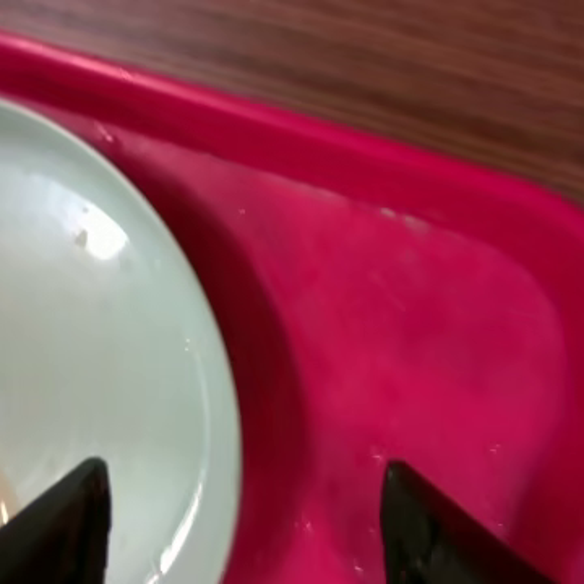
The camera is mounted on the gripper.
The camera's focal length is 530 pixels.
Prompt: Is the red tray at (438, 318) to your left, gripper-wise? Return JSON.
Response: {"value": false}

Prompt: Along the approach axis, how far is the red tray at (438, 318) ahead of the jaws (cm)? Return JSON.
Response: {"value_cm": 4.7}

